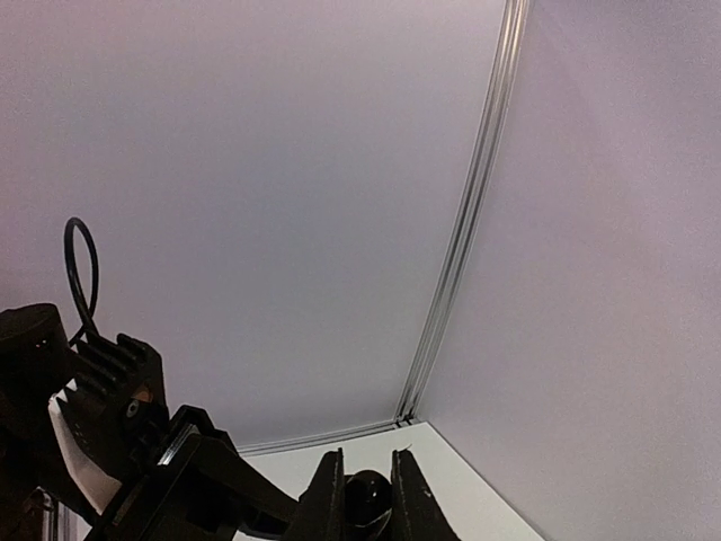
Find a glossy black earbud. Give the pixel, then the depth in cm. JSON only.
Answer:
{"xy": [368, 503], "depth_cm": 8.8}

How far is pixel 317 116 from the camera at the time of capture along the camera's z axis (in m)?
0.514

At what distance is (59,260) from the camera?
40.2 centimetres

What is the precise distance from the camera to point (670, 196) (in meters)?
0.396

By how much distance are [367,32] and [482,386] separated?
0.638 meters

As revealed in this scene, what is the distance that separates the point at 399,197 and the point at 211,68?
36.2cm

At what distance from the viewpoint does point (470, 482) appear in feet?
2.072

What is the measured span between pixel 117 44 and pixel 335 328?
1.829 feet

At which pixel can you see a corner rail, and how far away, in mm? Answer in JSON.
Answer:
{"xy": [462, 259], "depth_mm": 730}

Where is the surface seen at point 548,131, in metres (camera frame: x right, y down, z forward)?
(0.314, -0.233, 0.568)

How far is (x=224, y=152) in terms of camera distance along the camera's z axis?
0.471m

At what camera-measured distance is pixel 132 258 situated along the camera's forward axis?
1.501ft

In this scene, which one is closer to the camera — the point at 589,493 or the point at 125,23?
the point at 125,23

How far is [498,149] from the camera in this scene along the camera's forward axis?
66.0cm

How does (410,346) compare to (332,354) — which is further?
(410,346)

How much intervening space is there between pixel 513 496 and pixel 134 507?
675 millimetres

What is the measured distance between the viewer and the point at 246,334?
23.12 inches

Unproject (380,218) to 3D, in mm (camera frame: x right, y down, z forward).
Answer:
(30, -85, 633)

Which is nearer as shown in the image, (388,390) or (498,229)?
(498,229)
